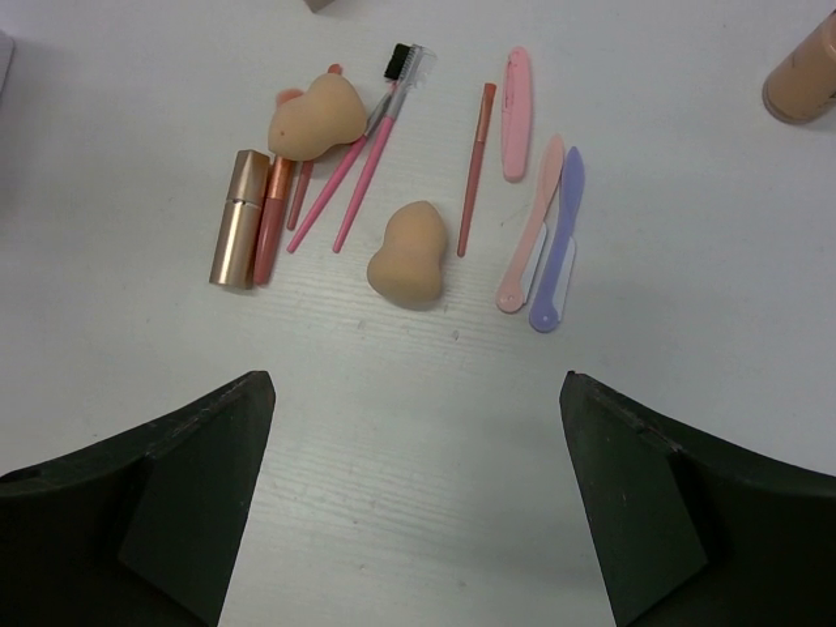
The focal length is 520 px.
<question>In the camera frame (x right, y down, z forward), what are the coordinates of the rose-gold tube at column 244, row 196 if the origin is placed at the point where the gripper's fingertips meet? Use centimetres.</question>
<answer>(-9.5, -8.6, 14.1)</answer>
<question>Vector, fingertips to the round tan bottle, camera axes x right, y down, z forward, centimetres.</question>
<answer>(19.7, -13.3, 11.0)</answer>
